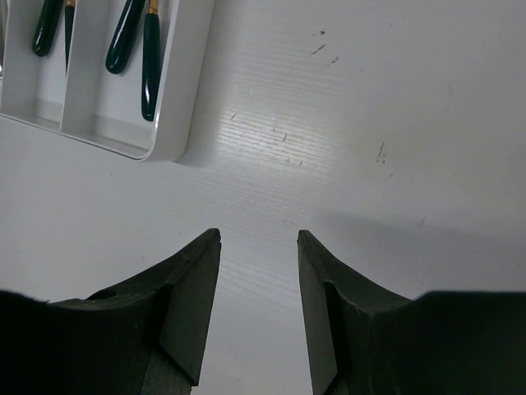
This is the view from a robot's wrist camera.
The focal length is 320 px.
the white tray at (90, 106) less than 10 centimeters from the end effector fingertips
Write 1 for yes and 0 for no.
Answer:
0
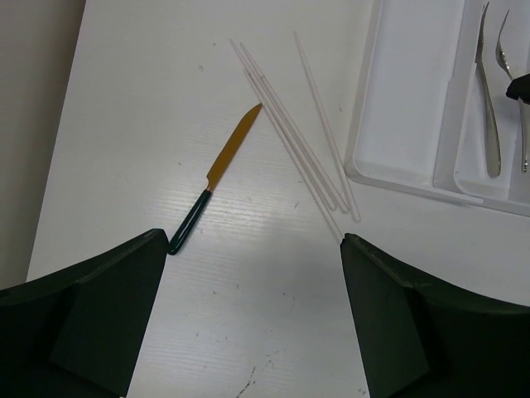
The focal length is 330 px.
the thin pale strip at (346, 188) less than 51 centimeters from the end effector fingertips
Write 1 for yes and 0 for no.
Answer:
1
